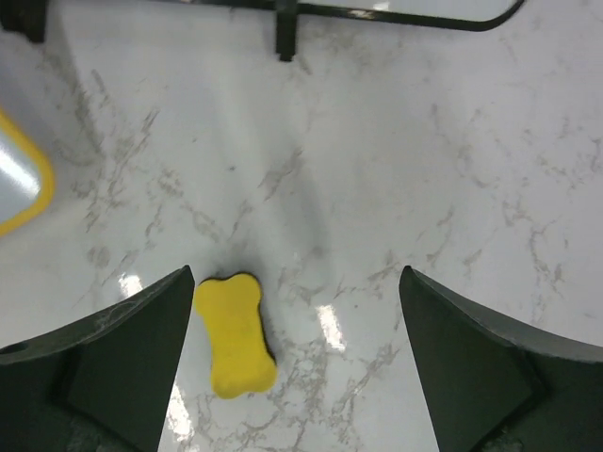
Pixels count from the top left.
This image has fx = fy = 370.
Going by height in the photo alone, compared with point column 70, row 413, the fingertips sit higher.
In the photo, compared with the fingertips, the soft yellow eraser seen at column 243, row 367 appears lower.
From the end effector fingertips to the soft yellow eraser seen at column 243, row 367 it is 9.6 centimeters.
